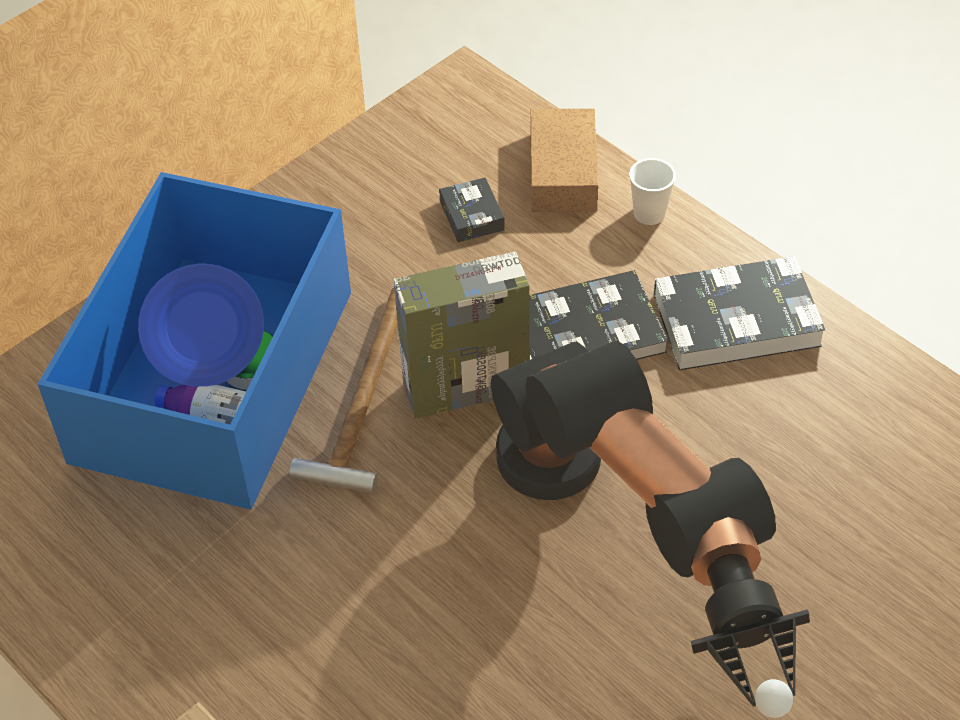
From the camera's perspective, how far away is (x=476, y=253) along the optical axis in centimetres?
247.0

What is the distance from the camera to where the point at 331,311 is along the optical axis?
2.355 metres

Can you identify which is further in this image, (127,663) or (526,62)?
(526,62)

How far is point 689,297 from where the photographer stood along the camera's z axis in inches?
92.99

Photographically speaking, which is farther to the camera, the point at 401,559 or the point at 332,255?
the point at 332,255

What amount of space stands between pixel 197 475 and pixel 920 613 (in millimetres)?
907

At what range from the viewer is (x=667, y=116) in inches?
138.67

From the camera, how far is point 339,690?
80.33 inches

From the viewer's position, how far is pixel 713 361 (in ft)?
7.646

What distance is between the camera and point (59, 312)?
285.4cm

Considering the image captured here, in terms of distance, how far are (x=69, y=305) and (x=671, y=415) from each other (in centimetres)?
111.1

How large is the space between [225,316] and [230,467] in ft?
0.780

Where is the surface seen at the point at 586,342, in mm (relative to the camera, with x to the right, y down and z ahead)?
(144, -24, 2331)

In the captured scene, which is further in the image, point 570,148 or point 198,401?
point 570,148

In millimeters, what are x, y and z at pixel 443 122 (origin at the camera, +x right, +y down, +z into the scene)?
(-56, -363, 2641)

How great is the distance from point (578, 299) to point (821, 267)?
3.341ft

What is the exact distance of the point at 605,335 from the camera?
2337mm
